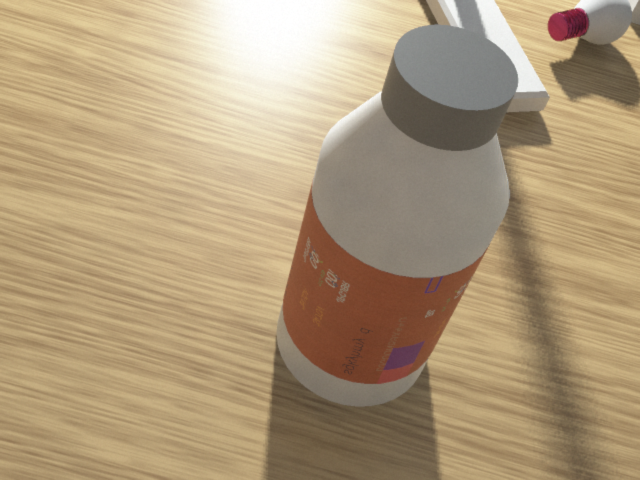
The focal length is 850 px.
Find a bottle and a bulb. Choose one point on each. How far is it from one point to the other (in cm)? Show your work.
Bottle: pixel (398, 218), depth ≈ 20.7 cm
Bulb: pixel (592, 21), depth ≈ 40.3 cm
Difference in the image plane ≈ 14.8 cm
Depth difference = 40.3 − 20.7 = 19.6 cm
Total distance = √(difference in the image plane² + depth difference²) = √(14.8² + 19.6²) = 24.6 cm
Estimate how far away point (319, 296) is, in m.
0.24
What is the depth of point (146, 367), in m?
0.27
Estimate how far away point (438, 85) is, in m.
0.19
